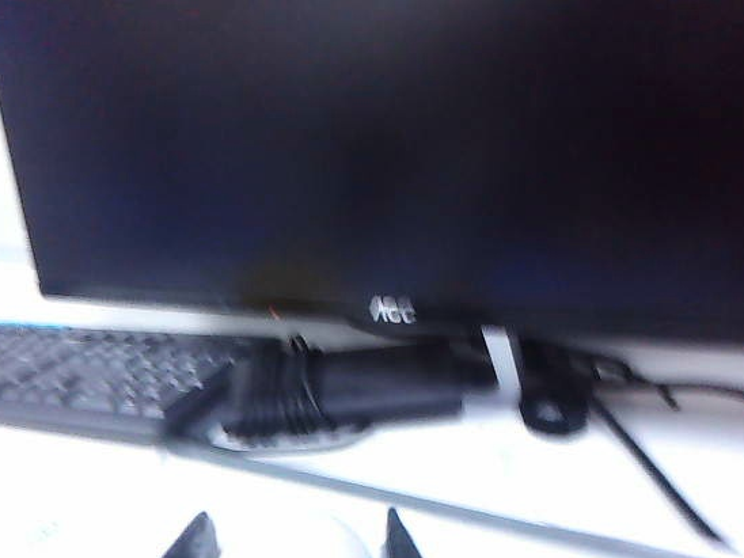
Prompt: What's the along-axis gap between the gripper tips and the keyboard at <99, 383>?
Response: Roughly 25.4 cm ahead of the tips.

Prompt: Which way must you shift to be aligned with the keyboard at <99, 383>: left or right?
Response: For the keyboard at <99, 383>, it's left.

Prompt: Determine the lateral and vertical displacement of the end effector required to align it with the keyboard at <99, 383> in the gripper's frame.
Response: Move 17.2 cm to the left and 19.7 cm down.

